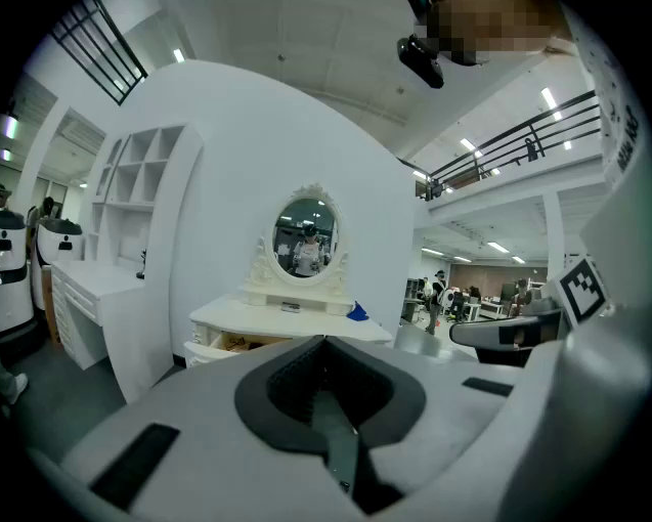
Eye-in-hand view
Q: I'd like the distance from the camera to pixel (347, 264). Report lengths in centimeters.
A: 110.6 cm.
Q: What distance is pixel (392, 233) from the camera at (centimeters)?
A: 120.7 cm.
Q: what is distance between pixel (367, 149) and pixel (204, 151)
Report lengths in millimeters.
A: 1368 mm.
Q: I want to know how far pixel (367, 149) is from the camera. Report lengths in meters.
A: 1.154 m.
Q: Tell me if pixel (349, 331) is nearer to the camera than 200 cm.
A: Yep.
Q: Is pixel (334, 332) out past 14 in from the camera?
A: Yep.
